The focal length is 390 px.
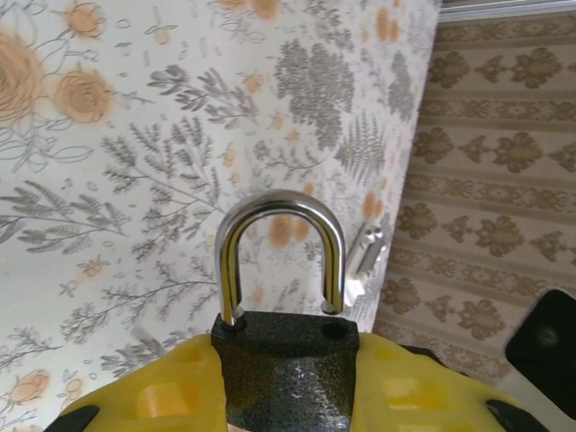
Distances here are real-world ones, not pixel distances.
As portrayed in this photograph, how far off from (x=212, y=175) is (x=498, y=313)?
0.552 metres

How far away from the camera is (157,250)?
266mm

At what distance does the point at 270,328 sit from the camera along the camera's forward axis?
8.8cm

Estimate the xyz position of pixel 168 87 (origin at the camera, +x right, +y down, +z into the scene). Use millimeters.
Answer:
(-77, -83, 249)

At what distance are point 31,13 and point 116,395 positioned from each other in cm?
19.2

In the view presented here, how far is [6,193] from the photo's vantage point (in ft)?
0.606

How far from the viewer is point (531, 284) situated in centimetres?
60.8

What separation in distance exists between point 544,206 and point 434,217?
0.167 m

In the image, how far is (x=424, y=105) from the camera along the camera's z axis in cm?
72.9

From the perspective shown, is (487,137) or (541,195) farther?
(487,137)

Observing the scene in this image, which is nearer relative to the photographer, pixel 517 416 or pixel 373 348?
pixel 517 416

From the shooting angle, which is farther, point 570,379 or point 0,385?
point 0,385

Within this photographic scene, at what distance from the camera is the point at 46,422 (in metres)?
0.221

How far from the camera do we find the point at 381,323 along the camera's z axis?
726 millimetres

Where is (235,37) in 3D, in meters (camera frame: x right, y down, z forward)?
(-0.040, -0.133, 0.289)

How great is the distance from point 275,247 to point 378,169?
256 millimetres

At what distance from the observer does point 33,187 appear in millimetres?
194

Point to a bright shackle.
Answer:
(280, 246)
